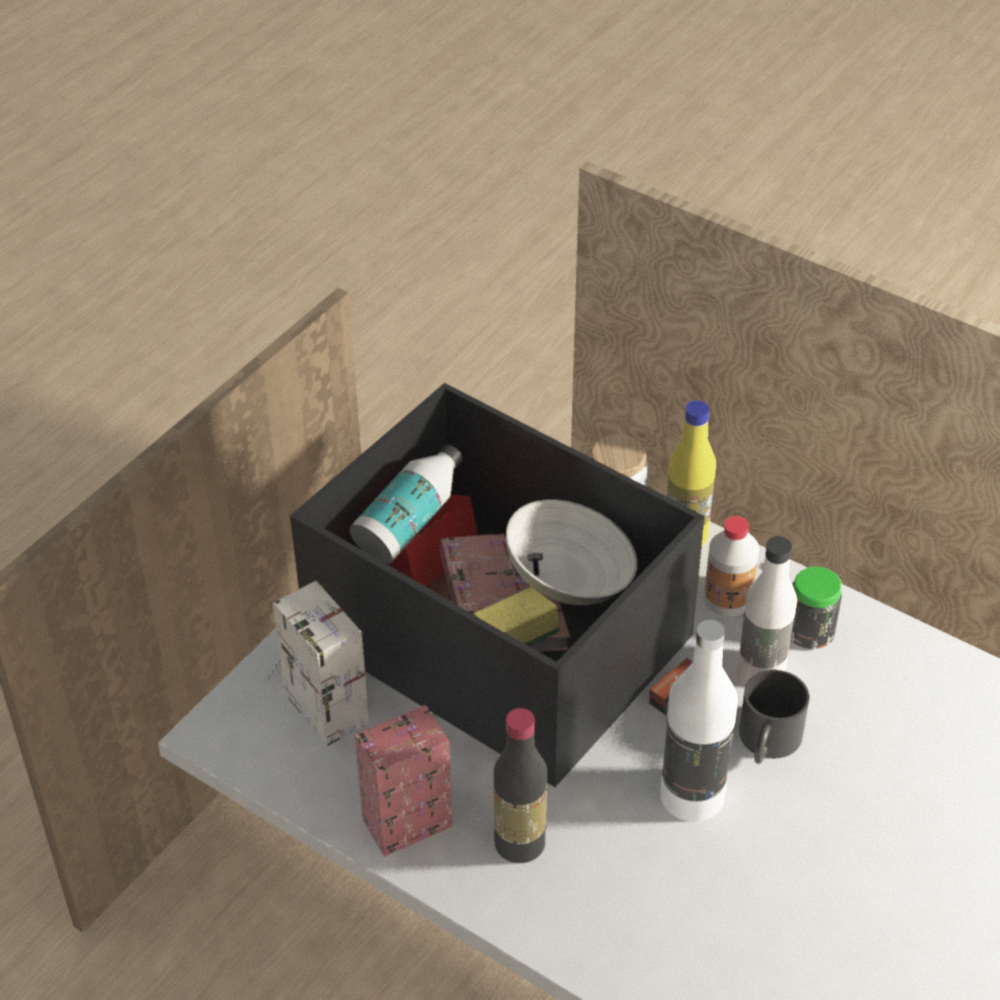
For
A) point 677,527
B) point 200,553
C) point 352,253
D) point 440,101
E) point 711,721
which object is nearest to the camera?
point 711,721

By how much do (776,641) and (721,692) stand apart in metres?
0.238

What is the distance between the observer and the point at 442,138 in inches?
171.89

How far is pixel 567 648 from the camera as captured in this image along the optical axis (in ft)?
7.995

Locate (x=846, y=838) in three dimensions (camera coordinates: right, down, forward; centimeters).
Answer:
(40.5, 39.6, 223.6)

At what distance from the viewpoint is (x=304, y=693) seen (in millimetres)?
2317

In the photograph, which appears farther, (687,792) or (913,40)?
(913,40)

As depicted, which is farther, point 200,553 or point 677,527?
point 200,553

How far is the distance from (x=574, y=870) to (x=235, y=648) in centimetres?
90.4

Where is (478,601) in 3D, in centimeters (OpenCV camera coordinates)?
(-2.6, 12.4, 233.0)

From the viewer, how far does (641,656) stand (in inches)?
91.83

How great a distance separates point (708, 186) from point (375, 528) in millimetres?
2117

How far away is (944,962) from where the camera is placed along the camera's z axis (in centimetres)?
212.0

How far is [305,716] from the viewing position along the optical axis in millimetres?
2356

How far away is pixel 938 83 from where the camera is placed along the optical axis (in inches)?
177.71

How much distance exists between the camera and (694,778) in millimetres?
2193

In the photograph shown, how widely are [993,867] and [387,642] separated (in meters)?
0.761
